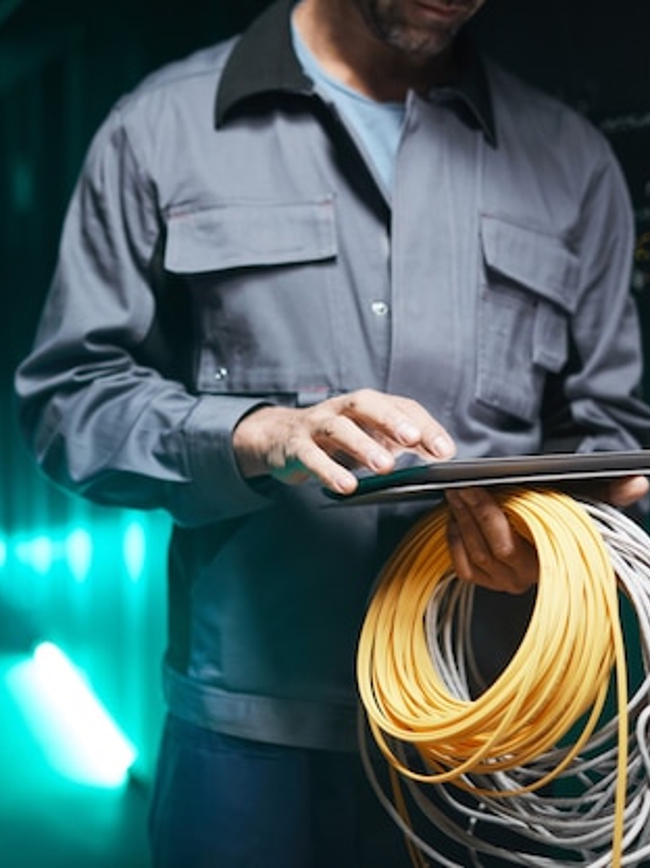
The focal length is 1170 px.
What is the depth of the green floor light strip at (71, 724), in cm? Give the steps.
Edge pixels: (25, 660), (116, 788)
Actual size ≈ 36.0 cm
Size in the image = √((116 - 25)² + (788 - 660)²) = 157 px
Depth = focal length × actual size / size in the image = 1170 × 36.0 / 157 = 268.3 cm
